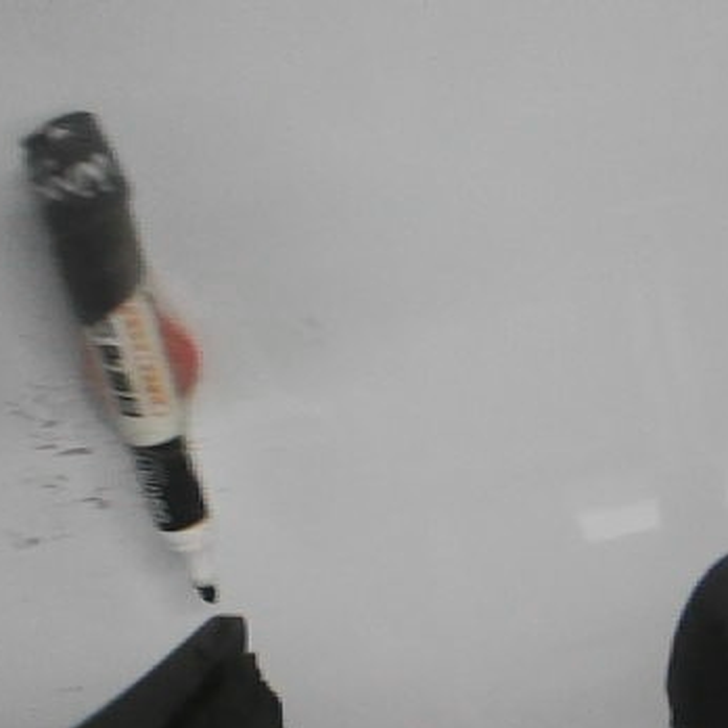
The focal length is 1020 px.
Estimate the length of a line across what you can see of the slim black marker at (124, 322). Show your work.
Real size: about 13.7 cm
Endpoints: (57, 118), (216, 596)
Apparent size = sqrt((216 - 57)^2 + (596 - 118)^2) = 504 px
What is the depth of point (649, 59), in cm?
27.0
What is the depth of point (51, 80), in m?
0.244
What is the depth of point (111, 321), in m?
0.249
